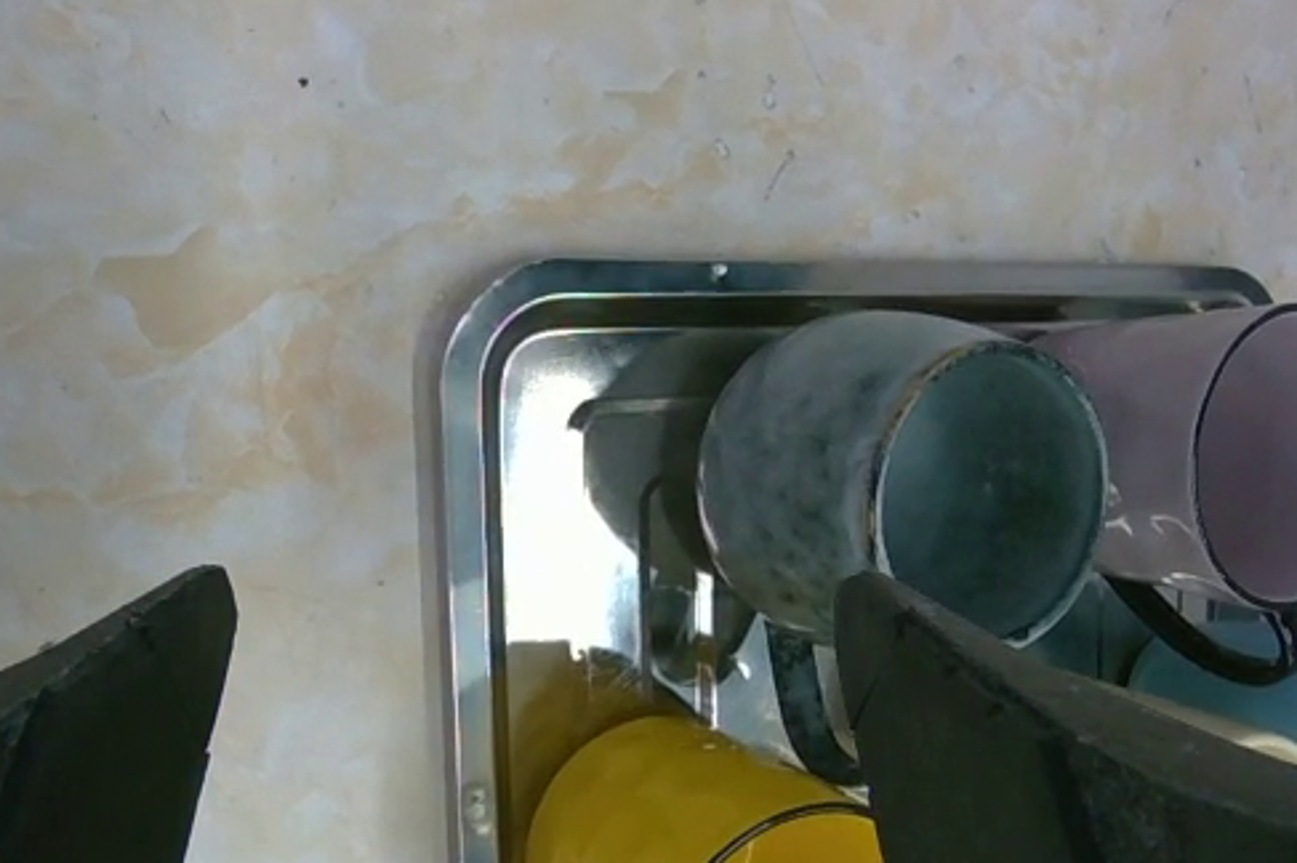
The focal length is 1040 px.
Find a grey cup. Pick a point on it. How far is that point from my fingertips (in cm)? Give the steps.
Where the fingertips would meet: pixel (534, 599), depth ≈ 14.9 cm
Grey cup: pixel (944, 478), depth ≈ 30.5 cm
Forward = object depth - fingertip depth = 30.5 - 14.9 = 15.6 cm
Right of the fingertips ≈ 12.1 cm
Down from the fingertips ≈ -1.5 cm
Straight-line distance = sqrt(forward^2 + right^2 + down^2) = sqrt(15.6^2 + 12.1^2 + (-1.5)^2) = 19.8 cm
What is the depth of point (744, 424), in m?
0.276
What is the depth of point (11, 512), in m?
0.255
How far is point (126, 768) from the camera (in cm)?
11.2
